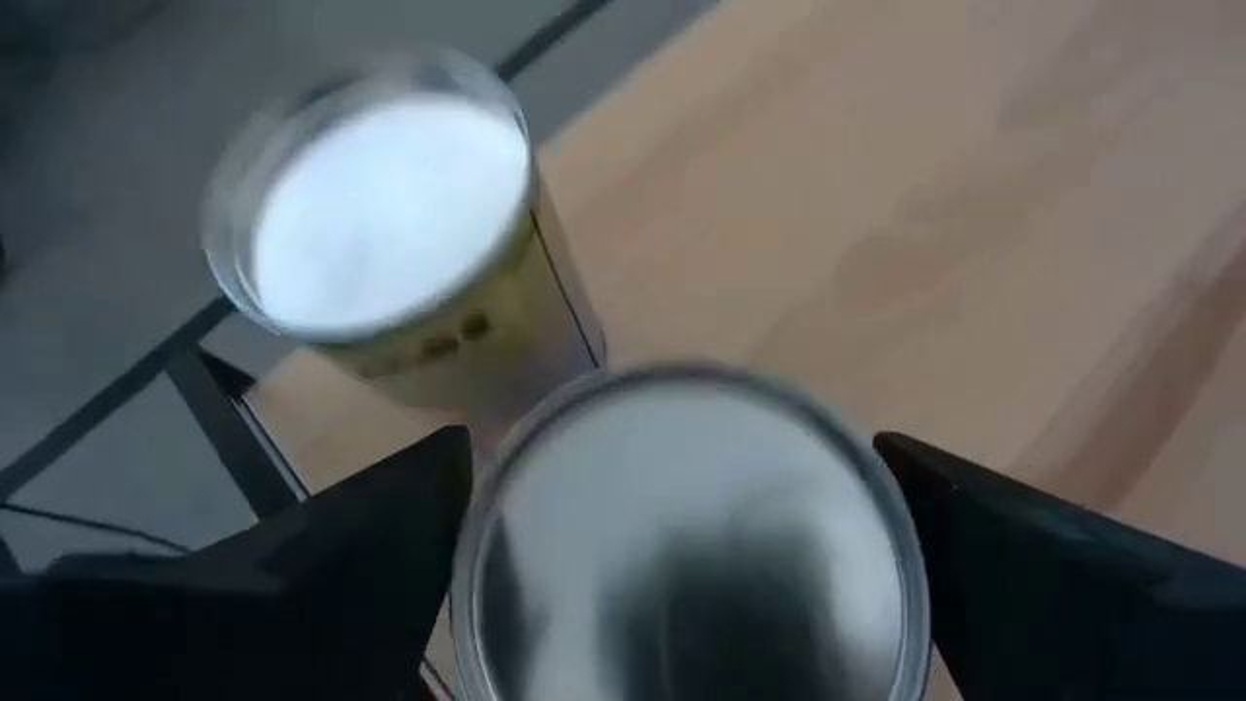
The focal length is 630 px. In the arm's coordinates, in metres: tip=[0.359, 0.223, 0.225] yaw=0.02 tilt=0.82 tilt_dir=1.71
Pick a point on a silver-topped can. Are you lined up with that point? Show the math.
Silver-topped can: pixel (682, 546)
Spot straight below the gripper: (685, 466)
Error right in the image ≈ 0.000 m
Error up in the image ≈ -0.018 m
Image right, in the arm's axes = (cos(yaw), sin(yaw)) = (cos(0.02), sin(0.02)) = (1.000, 0.020)
Image up, in the arm's axes = (-sin(yaw), cos(yaw)) = (-0.020, 1.000)
Move = error right × image right + error up × image up = 0.000 × (1.000, 0.020) + (-0.018) × (-0.020, 1.000) = (0.000, -0.018) m
Goal = tip + move = (0.359, 0.223) + (0.000, -0.018) = (0.359, 0.205) m
Length of the move = √(0.000² + (-0.018)²) = 0.018 m
Lined up (within 0.02 m)? 0.018 < 0.02, so yes
